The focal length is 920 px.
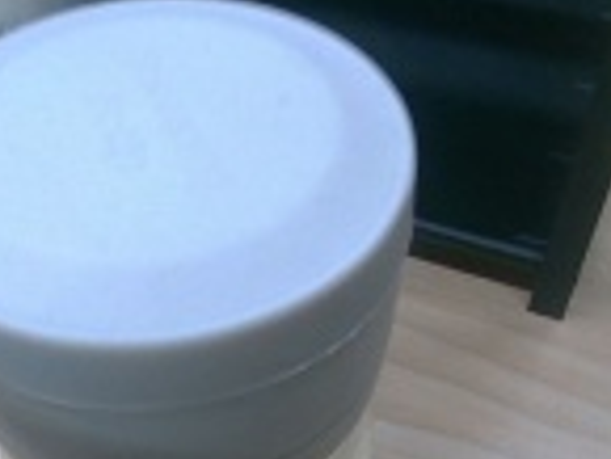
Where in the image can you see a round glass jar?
[183,389]

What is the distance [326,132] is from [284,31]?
0.065 feet

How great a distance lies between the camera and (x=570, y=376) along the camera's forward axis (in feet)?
0.792

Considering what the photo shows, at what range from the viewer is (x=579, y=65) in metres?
0.329

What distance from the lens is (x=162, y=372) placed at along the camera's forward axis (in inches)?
3.46

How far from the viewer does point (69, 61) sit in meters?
0.115

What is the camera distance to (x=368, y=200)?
0.098 metres

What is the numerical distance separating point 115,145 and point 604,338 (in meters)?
0.183

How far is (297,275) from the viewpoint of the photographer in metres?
0.091

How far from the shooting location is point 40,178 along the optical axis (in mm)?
100

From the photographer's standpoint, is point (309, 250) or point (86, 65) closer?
point (309, 250)

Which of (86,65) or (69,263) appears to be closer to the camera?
(69,263)

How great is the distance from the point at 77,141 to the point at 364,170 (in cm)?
3.3

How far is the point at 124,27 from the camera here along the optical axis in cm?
11.9

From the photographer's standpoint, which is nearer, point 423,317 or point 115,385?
point 115,385

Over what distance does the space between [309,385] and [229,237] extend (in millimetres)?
18

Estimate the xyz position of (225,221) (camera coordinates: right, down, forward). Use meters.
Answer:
(-0.008, -0.001, 0.096)

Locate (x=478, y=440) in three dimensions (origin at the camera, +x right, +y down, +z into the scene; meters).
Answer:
(0.043, 0.053, 0.227)
